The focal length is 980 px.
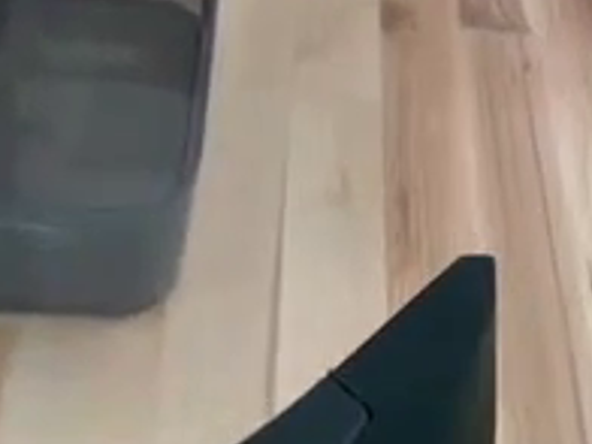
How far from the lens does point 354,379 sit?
7.7 cm

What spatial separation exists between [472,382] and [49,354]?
1.110ft

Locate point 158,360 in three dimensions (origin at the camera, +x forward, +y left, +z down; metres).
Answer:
(0.402, 0.050, 0.052)

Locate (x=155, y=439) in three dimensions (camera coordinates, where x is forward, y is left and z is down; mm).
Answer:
(384, 48, 78)

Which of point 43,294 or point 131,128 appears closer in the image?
point 43,294

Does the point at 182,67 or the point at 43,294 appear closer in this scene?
the point at 43,294

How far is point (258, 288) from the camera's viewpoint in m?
0.424

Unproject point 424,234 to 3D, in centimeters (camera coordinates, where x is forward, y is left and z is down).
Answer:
(44.5, -5.9, 0.5)

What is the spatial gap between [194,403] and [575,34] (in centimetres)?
29.3

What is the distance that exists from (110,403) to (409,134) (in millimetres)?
186

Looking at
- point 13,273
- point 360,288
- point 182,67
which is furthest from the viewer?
point 182,67

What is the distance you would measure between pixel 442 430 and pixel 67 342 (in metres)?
0.350

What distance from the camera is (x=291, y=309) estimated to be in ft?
1.370

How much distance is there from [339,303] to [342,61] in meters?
0.141

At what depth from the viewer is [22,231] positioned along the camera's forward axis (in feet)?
1.161

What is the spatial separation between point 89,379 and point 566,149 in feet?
0.807

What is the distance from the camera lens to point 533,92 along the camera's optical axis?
0.503 meters

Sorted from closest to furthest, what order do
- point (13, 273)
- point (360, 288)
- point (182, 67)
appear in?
point (13, 273)
point (360, 288)
point (182, 67)

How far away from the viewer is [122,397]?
39.2 cm

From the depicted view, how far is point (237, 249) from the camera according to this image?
17.07 inches

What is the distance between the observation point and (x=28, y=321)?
0.407 meters

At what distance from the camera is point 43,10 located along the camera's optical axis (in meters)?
0.505
